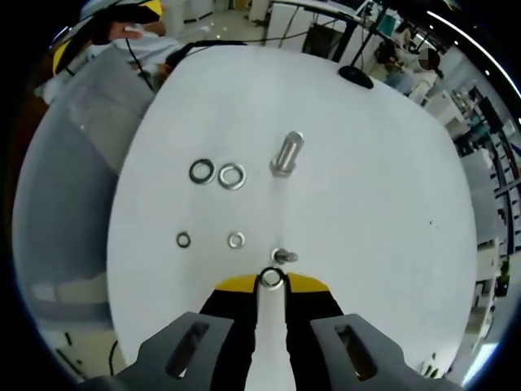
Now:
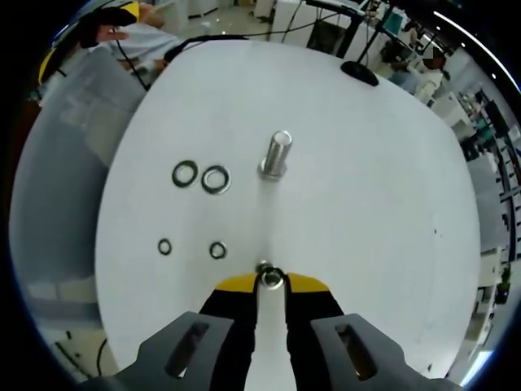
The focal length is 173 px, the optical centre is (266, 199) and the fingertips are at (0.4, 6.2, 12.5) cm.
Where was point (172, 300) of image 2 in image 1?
[183, 297]
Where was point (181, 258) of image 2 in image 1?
[198, 251]
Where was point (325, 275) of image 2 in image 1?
[325, 274]
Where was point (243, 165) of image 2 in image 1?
[256, 163]
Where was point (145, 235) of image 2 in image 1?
[162, 230]
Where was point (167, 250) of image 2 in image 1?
[185, 243]
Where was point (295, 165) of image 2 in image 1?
[302, 164]
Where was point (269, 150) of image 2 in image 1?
[283, 148]
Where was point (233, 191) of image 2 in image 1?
[247, 186]
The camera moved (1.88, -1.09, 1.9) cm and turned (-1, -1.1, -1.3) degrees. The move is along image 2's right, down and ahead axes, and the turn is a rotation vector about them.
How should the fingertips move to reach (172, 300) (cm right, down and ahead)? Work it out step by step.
In image 1: (183, 297)
Lens distortion: too large to triangulate
Estimated depth ≈ 14.8 cm
Right of the camera ≈ -10.4 cm
Down from the camera ≈ 11.4 cm
From the fingertips = (right, down, depth) − fingertips = (-10.4, 11.4, 14.8) − (0.4, 6.2, 12.5) = (-10.8, 5.2, 2.3) cm
Between the fingers? no
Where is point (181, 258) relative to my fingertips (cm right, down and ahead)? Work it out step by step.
In image 1: (198, 251)
Lens distortion: too large to triangulate
Estimated depth ≈ 16.3 cm
Right of the camera ≈ -9.1 cm
Down from the camera ≈ 6.4 cm
From the fingertips = (right, down, depth) − fingertips = (-9.1, 6.4, 16.3) − (0.4, 6.2, 12.5) = (-9.5, 0.2, 3.8) cm
Between the fingers? no
